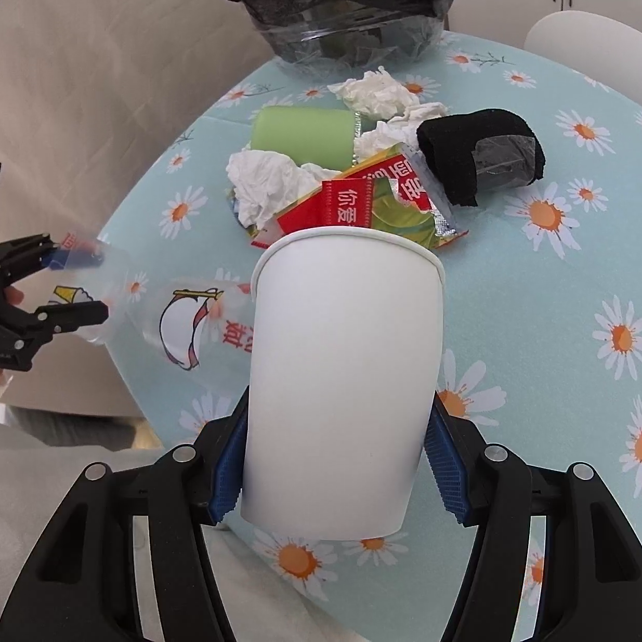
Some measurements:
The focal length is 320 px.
Operator: If I'm looking through this camera, how far away is the white paper cup at (x=349, y=302) in meters?
Robot: 0.08
Operator: how wide would u say the white paper cup at (x=349, y=302) is
In meters, please.
Robot: 0.06
